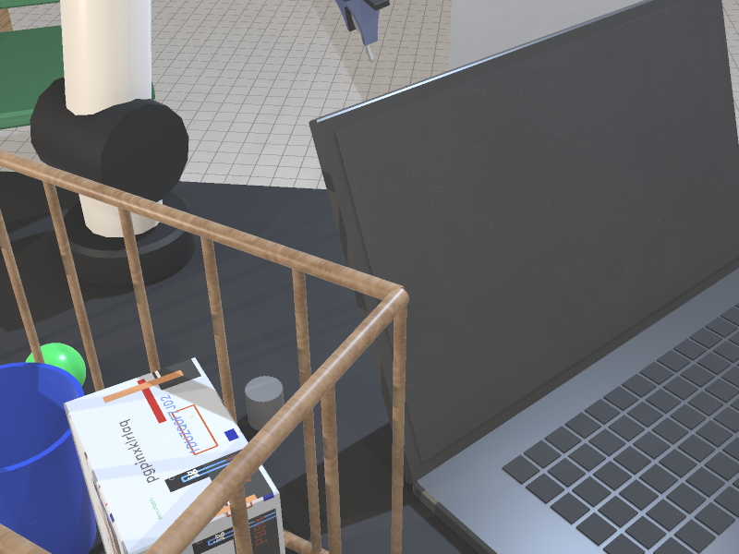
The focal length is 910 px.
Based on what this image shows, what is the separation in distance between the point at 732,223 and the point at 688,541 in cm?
29.0

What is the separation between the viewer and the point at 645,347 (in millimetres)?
632

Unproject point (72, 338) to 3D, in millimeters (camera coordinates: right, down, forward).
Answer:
(-218, 45, 663)

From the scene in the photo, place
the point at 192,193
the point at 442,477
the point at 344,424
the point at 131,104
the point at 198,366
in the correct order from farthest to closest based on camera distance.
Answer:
the point at 192,193 → the point at 131,104 → the point at 344,424 → the point at 442,477 → the point at 198,366

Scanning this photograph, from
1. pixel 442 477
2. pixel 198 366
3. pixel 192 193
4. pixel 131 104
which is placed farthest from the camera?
pixel 192 193

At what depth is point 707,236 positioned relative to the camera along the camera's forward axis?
67.8cm

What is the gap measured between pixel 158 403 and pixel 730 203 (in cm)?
48.7

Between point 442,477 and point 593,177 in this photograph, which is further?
point 593,177

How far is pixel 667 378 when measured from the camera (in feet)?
1.99

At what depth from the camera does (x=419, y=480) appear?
1.759ft

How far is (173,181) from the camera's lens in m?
0.70

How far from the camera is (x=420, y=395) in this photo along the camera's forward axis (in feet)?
1.74

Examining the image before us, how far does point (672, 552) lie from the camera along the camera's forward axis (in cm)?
49.2

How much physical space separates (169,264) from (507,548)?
35.9cm

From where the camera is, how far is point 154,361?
0.48 m

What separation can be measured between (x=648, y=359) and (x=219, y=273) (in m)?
0.34

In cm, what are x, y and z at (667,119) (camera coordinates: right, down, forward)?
(20.8, -11.0, 63.3)

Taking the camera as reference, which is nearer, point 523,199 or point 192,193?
point 523,199

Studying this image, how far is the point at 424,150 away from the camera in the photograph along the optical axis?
0.51 m

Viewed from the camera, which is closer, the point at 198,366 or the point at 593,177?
the point at 198,366

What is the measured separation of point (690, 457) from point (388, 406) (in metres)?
0.19

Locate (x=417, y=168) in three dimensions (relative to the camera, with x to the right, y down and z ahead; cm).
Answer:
(2.7, -6.1, 50.7)

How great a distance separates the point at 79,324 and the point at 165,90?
2.38 meters
